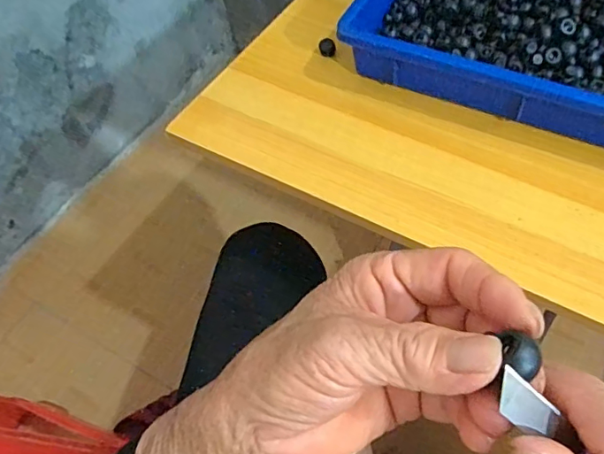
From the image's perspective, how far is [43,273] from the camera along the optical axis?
109.1cm

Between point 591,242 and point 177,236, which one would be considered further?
point 177,236

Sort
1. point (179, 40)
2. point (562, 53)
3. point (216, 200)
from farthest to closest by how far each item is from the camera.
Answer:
1. point (179, 40)
2. point (216, 200)
3. point (562, 53)

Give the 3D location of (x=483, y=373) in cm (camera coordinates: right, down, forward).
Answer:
(5.6, 4.5, 14.7)

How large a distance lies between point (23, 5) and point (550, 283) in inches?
36.98

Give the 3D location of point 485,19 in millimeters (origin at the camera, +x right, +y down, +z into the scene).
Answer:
(178, -199, 476)

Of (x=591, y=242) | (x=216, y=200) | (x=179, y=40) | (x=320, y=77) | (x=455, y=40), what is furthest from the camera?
(x=179, y=40)

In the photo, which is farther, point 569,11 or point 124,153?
point 124,153

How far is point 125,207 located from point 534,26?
0.930m

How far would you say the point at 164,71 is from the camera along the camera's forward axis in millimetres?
1233

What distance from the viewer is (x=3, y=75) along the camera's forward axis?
3.109ft

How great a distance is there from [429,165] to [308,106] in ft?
0.452

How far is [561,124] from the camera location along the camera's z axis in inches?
17.32

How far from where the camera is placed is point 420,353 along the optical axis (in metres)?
0.159

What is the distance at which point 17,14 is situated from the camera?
3.019 feet

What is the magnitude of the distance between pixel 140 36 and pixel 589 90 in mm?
942

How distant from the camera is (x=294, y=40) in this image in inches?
22.47

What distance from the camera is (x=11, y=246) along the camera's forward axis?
1.101 meters

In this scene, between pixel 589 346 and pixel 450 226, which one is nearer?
pixel 450 226

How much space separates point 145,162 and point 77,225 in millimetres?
197

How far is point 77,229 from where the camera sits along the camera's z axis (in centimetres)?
113.7

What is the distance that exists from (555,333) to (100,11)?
1.029 m

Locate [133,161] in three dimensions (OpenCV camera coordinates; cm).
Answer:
(-37.2, -14.5, 121.3)
